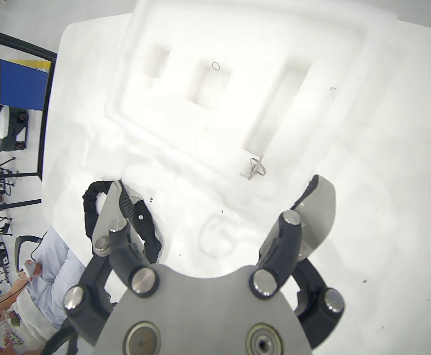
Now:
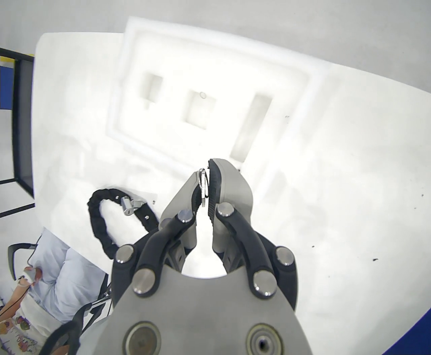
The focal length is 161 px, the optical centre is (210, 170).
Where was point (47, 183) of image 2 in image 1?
[53, 173]
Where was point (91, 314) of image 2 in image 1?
hidden
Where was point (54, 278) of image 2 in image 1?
[53, 276]
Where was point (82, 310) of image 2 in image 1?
hidden
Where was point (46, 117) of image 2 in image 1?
[60, 105]
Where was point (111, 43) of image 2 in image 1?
[125, 24]
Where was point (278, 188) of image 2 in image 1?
hidden
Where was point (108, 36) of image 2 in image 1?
[123, 17]
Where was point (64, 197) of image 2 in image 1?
[66, 189]
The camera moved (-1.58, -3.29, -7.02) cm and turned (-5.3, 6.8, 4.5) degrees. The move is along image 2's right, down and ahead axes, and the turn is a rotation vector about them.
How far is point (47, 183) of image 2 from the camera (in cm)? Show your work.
In image 1: (53, 173)
Lens distortion: too large to triangulate
Depth by eye ≈ 47.4 cm
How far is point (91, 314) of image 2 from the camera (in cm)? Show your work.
In image 1: hidden, so can't triangulate
Depth by eye ≈ 84.2 cm
